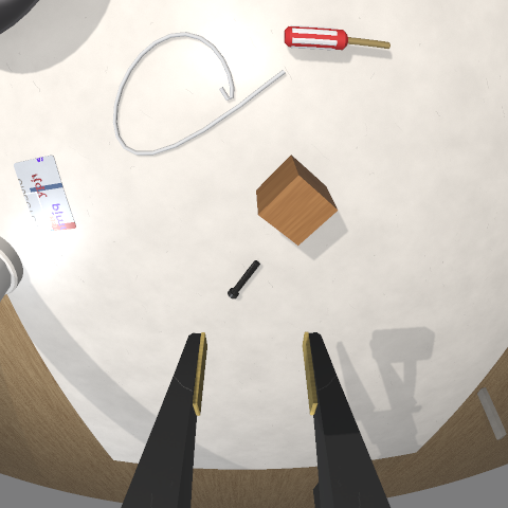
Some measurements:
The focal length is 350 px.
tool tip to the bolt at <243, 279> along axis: 8 inches
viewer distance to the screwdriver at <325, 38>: 9 inches
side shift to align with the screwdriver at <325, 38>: 2 inches right
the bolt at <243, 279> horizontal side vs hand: left
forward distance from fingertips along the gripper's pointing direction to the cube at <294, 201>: 7 inches
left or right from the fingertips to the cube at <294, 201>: right
